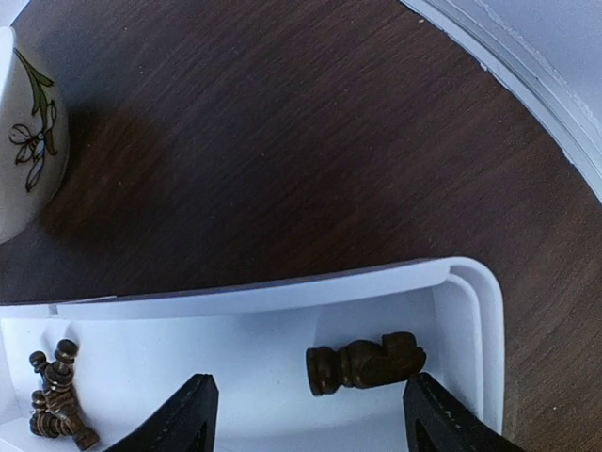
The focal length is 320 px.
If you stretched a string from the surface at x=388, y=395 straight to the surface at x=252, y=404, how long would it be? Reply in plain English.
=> Measured point to point, the surface at x=388, y=395 and the surface at x=252, y=404 are 0.052 meters apart.
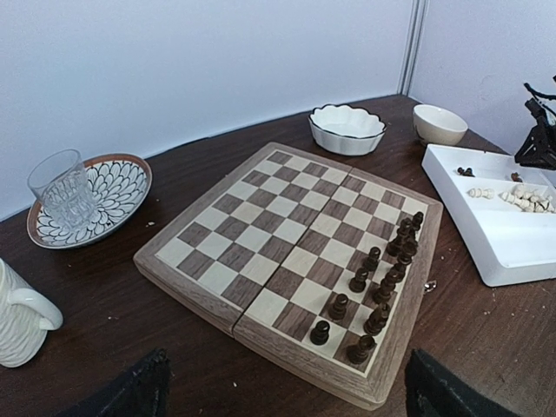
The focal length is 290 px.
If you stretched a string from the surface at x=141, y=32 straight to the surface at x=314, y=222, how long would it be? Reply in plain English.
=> Measured point to point, the surface at x=141, y=32 and the surface at x=314, y=222 are 0.406 meters apart.
